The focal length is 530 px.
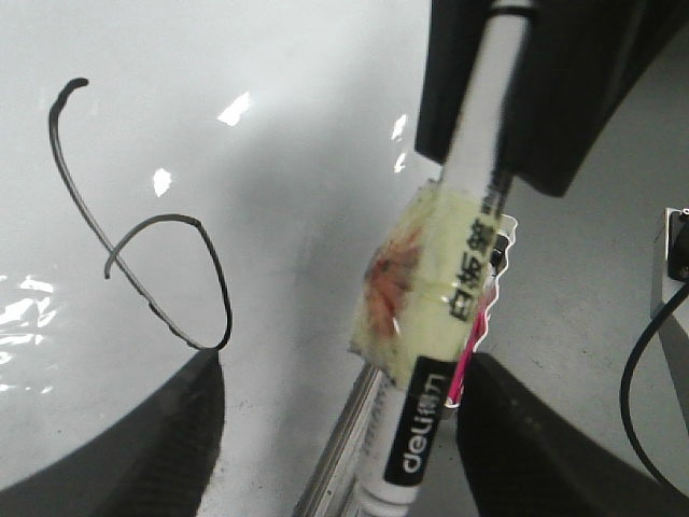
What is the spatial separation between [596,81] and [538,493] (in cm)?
7.0

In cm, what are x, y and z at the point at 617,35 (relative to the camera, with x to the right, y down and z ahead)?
(4.8, -3.6, 9.4)

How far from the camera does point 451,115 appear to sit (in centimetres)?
11.2

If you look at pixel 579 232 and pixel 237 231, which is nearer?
pixel 237 231

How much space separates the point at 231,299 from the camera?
0.676 ft

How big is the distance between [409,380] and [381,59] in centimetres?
23.4

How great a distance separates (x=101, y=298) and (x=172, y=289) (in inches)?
0.96

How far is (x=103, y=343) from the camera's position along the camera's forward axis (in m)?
0.171

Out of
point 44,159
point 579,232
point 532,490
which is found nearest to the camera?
point 532,490

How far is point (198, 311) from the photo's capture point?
195mm

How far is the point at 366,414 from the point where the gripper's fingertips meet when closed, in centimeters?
14.0

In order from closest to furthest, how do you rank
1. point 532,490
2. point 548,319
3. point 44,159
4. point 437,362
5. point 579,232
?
point 532,490, point 437,362, point 44,159, point 548,319, point 579,232

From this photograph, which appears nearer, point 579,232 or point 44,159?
point 44,159

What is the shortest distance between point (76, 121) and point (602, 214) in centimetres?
149.9

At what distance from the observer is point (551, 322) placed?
1.239 meters

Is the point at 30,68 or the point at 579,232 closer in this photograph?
the point at 30,68

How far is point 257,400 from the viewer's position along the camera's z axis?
206 mm

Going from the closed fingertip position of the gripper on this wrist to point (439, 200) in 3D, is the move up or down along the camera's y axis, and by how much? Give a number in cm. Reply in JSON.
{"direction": "up", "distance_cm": 4.0}

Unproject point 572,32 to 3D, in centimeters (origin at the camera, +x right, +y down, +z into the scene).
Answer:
(4.0, -3.6, 9.5)

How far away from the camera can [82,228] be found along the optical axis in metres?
0.172

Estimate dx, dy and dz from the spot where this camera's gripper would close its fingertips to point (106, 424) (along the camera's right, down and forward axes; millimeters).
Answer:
(-74, 25, 51)

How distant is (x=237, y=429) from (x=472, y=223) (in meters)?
0.138

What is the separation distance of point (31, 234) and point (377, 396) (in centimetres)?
11.9

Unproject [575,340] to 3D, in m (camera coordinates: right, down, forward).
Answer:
(0.526, 0.237, 1.223)

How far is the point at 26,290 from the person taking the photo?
158mm

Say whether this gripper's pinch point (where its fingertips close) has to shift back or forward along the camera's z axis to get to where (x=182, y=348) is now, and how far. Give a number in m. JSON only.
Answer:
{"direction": "forward", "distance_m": 0.072}

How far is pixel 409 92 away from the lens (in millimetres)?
314
